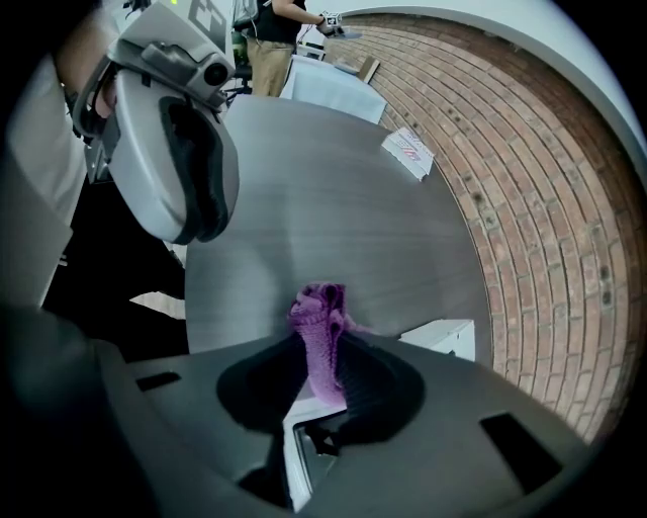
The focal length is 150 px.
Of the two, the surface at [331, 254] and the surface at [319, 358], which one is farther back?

surface at [331, 254]

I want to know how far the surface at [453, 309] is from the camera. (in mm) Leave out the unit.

291

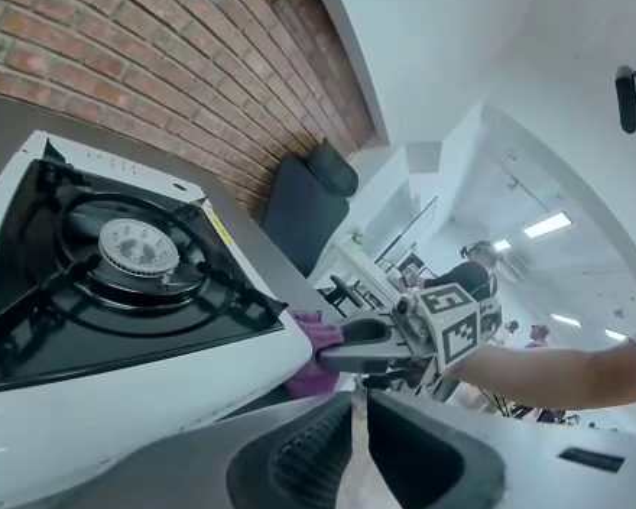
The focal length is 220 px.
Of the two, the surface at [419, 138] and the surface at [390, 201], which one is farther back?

surface at [390, 201]

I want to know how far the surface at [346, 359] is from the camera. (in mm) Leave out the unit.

211

